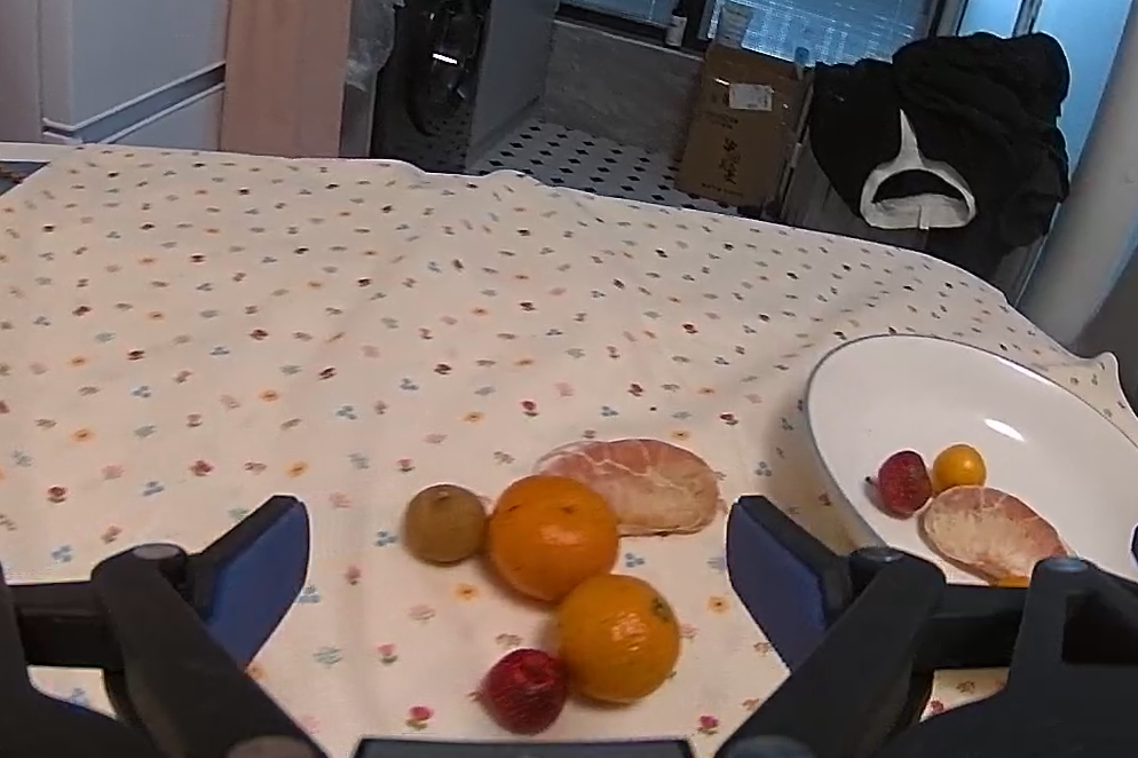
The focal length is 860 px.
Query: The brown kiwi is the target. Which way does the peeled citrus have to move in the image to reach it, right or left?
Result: left
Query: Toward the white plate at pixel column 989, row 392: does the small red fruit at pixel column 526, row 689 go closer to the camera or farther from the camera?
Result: farther
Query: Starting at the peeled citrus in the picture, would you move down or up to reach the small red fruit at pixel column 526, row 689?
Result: down
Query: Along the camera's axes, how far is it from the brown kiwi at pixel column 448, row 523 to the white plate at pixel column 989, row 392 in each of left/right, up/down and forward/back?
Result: 26 cm right, 3 cm up and 12 cm forward
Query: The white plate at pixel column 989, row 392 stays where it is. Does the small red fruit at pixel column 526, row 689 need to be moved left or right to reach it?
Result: right
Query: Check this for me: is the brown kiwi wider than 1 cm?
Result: yes
